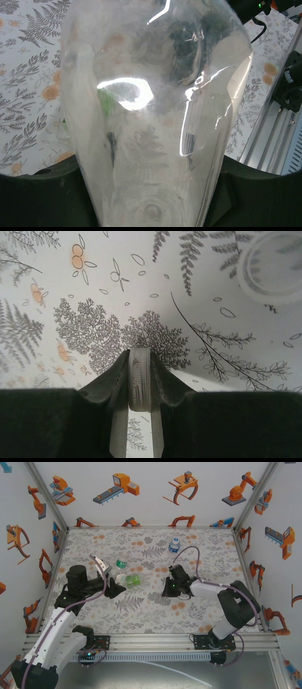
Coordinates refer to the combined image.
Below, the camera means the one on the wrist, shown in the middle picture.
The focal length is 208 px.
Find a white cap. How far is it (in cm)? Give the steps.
Pixel: (140, 386)
Opposite edges: (139, 348), (139, 411)
Span in pixels = 411 - 348 = 63 px
Real span ≈ 4.0 cm
Depth = focal length · real span / span in pixels = 208 · 4.0 / 63 = 13.2 cm
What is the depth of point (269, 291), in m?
0.100
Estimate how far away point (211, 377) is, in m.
0.135
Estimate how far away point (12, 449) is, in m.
0.029
